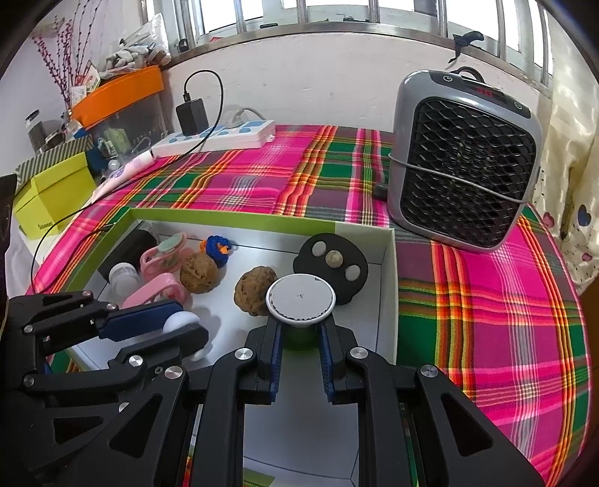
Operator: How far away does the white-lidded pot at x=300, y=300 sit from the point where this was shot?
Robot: around 10.7 centimeters
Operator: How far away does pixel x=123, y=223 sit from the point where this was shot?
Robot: around 17.9 centimeters
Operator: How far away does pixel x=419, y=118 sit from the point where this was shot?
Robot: around 11.2 centimeters
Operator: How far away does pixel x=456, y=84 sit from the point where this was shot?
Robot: around 8.7 centimeters
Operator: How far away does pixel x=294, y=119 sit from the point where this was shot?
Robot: around 44.1 centimeters
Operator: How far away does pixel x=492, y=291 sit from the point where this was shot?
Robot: around 13.0 centimeters
